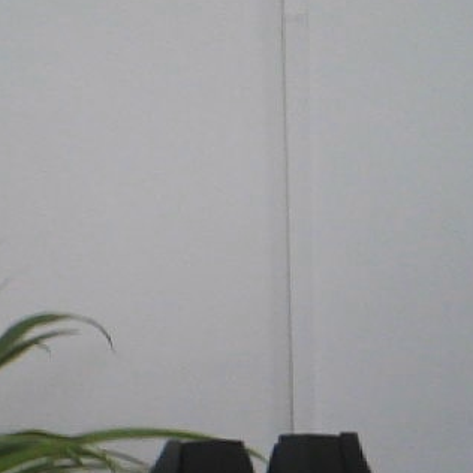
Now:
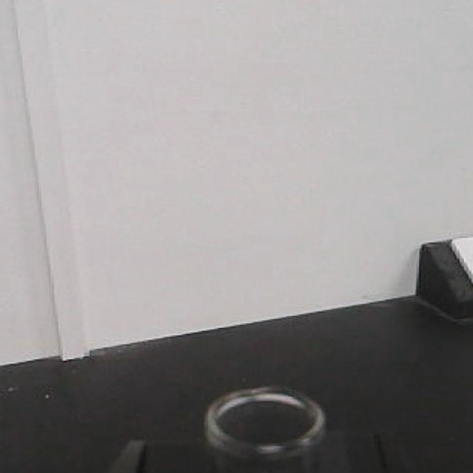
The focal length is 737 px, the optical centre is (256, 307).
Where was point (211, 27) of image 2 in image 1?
[449, 226]
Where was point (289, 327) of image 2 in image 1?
out of view
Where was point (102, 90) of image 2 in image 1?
[351, 276]
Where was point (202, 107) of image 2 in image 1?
[436, 291]
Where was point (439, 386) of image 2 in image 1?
out of view
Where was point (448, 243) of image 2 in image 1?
out of view
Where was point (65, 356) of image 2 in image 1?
out of view
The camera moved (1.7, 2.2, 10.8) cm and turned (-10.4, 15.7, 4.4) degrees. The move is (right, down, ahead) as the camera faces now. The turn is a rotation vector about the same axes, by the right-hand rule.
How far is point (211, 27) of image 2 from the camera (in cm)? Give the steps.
In image 1: (449, 226)
Lens distortion: small
Without the rotation = (449, 226) rotated by (10.4, -15.7, -4.4) degrees = (234, 83)
Disparity in y = 83 - 27 = 56 px
Pixels from centre = 83 - 307 = -224 px
Depth = (focal length × move down - pixels from centre × move ahead) / disparity = (737 × 2.2 - (-224) × 10.8) / 56 = (1621.4 - (-2419.2)) / 56 = 4040.6 / 56 = 72.2 cm
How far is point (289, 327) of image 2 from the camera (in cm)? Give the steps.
In image 1: out of view, so can't triangulate
Depth ≈ 84.4 cm
